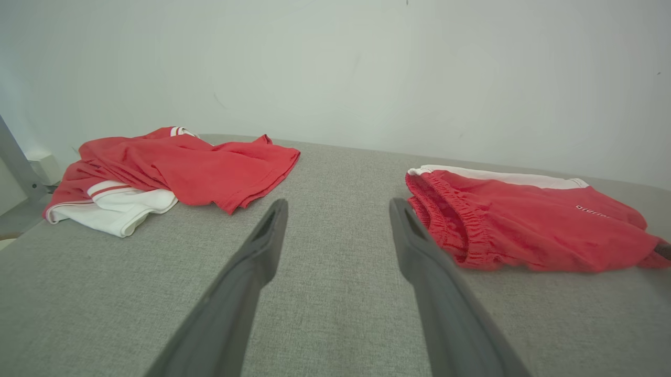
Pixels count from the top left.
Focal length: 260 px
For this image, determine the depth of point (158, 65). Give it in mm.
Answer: About 570 mm
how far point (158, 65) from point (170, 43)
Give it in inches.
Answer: About 2.4 in
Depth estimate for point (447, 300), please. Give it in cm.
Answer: About 6.7 cm
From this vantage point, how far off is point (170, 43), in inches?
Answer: About 21.4 in
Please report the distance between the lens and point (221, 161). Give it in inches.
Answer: About 12.6 in
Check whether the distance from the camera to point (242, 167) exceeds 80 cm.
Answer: No
